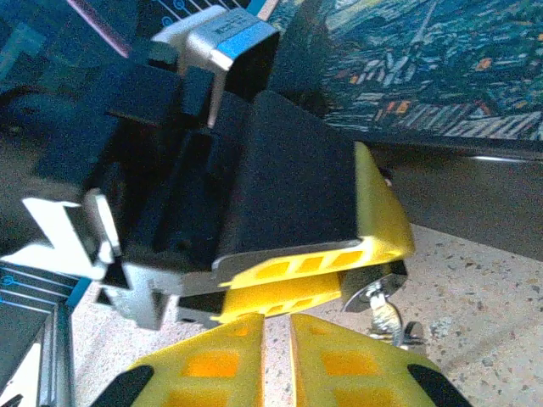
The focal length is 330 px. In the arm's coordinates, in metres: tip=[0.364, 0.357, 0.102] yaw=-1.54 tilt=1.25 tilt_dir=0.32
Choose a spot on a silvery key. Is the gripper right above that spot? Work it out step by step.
Silvery key: at (389, 315)
Spot straight below the gripper: (277, 330)
Offset right in the picture: about 0.016 m
Offset up in the picture: about 0.011 m
Picture right, in the arm's axes = (cos(yaw), sin(yaw)) = (cos(-1.54), sin(-1.54)) = (0.031, -1.000)
Picture up, in the arm's axes = (-sin(yaw), cos(yaw)) = (1.000, 0.031)
Move = offset right * picture right + offset up * picture up = 0.016 * (0.031, -1.000) + 0.011 * (1.000, 0.031) = (0.011, -0.016) m
New position = tip + move = (0.364, 0.357) + (0.011, -0.016) = (0.375, 0.341) m
Distance to move = sqrt(0.011^2 + (-0.016)^2) = 0.019 m
Lined up (within 0.02 m)? 0.019 < 0.02, so yes
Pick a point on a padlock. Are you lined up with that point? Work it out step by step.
Padlock: at (373, 284)
Spot straight below the gripper: (277, 330)
Offset right in the picture: about 0.019 m
Offset up in the picture: about 0.017 m
Picture right, in the arm's axes = (cos(yaw), sin(yaw)) = (cos(-1.54), sin(-1.54)) = (0.031, -1.000)
Picture up, in the arm's axes = (-sin(yaw), cos(yaw)) = (1.000, 0.031)
Move = offset right * picture right + offset up * picture up = 0.019 * (0.031, -1.000) + 0.017 * (1.000, 0.031) = (0.018, -0.018) m
New position = tip + move = (0.364, 0.357) + (0.018, -0.018) = (0.382, 0.339) m
Distance to move = sqrt(0.018^2 + (-0.018)^2) = 0.025 m
Lined up (within 0.02 m)? 0.025 >= 0.02, so no
